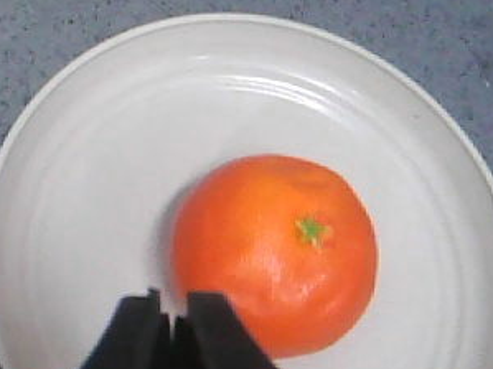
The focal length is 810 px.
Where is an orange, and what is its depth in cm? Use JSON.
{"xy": [274, 233], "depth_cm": 25.8}
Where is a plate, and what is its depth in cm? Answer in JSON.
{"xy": [182, 96], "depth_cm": 33.5}
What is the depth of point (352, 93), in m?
0.343
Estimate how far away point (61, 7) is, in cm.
35.2
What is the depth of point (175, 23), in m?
0.325
